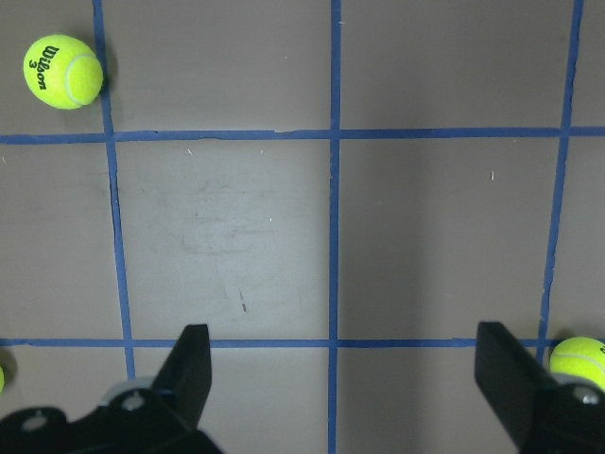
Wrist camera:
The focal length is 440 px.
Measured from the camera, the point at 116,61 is 17.8in away.
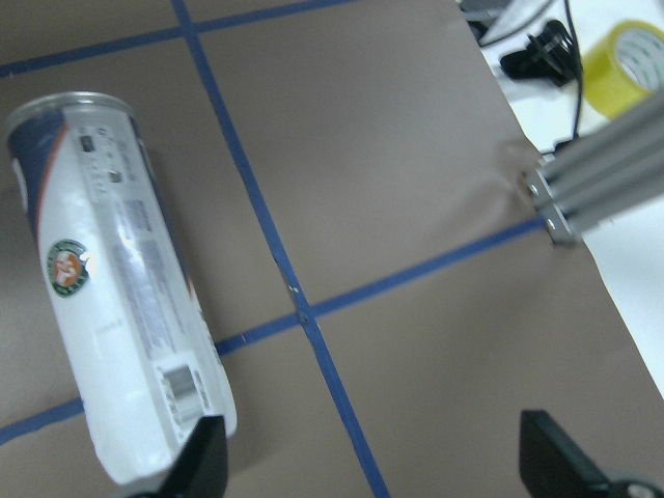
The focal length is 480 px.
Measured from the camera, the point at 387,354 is 13.7in away.
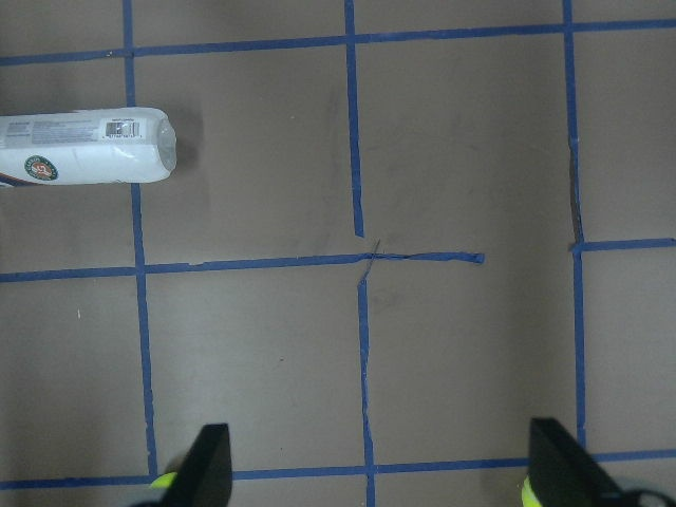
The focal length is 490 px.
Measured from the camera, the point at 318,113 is 21.1in away.
